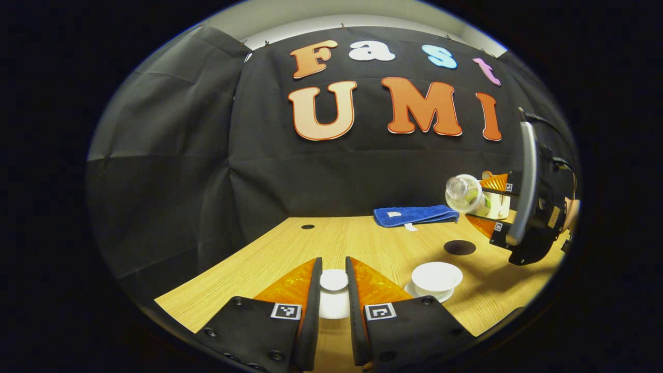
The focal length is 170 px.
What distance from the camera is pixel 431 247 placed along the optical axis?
1.225ft

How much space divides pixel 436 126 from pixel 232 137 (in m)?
0.973

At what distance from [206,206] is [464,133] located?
48.32 inches

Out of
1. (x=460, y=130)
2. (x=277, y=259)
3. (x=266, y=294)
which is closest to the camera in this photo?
(x=266, y=294)

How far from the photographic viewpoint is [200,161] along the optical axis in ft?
1.756

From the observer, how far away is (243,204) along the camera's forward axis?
2.520 ft

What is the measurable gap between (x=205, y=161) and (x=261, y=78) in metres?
0.559

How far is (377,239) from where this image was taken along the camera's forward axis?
47.9 centimetres

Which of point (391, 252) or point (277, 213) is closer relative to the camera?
point (391, 252)

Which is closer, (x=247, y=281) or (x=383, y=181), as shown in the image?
(x=247, y=281)

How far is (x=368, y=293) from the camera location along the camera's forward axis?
0.270 ft

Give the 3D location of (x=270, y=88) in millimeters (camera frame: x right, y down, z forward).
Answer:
(-304, -565, 640)

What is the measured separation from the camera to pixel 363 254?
1.289 feet

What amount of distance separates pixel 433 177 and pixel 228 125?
1.022m

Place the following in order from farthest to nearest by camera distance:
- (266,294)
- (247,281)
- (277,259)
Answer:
(277,259) → (247,281) → (266,294)

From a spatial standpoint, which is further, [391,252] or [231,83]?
[231,83]

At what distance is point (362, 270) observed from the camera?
0.374ft

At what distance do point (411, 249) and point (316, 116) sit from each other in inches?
26.54

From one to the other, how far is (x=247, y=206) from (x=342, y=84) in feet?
2.668

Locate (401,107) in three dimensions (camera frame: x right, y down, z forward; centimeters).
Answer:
(30.1, -39.7, 59.1)

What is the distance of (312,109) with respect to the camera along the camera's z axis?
65.5 centimetres

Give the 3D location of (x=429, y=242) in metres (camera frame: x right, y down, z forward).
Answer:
(0.286, 0.181, 0.403)

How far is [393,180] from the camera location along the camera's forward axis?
26.74 inches
